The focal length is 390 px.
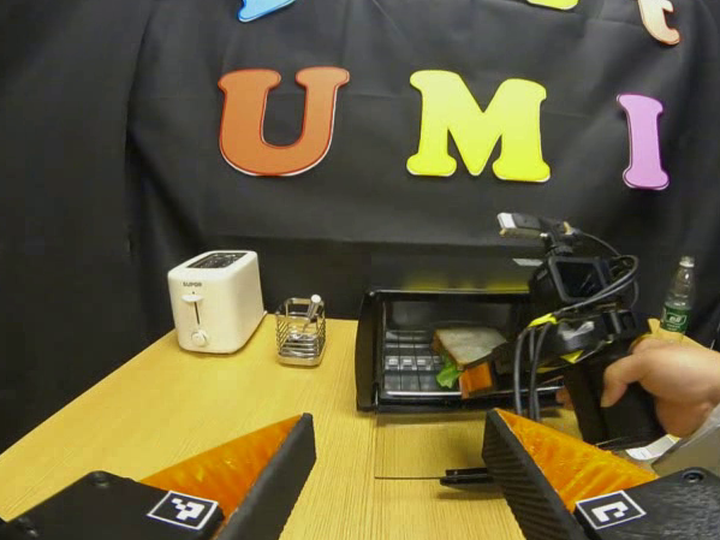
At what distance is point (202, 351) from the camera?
0.61 metres

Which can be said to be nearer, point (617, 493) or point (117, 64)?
point (617, 493)

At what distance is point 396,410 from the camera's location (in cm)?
46.3

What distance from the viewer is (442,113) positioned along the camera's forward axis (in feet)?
2.49

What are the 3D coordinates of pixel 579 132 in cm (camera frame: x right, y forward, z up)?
(51.1, 74.2, 36.7)

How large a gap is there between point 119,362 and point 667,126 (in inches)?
62.02

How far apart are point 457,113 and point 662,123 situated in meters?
0.57

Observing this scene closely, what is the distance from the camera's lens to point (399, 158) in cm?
79.0

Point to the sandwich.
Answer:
(465, 345)

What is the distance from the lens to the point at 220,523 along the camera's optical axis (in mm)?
70

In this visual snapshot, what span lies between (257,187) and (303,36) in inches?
16.70

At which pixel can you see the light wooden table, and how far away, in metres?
[168,415], 0.432 metres

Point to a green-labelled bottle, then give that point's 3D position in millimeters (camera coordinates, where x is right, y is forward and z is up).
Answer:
[677, 296], at (565, 516, -63)

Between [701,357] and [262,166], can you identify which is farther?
[262,166]

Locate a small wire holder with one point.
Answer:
[301, 330]

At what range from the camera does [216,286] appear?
1.899 feet

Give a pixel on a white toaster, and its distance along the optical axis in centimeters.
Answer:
(214, 300), 58.5 centimeters

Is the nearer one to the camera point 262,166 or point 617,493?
point 617,493

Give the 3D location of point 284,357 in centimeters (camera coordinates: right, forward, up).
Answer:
(-12.6, 60.4, -16.2)

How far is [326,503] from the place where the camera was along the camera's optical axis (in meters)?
0.31

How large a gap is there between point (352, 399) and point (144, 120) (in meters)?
0.86

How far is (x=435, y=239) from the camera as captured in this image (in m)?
0.82

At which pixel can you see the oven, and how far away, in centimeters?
(373, 352), 44.2 centimeters
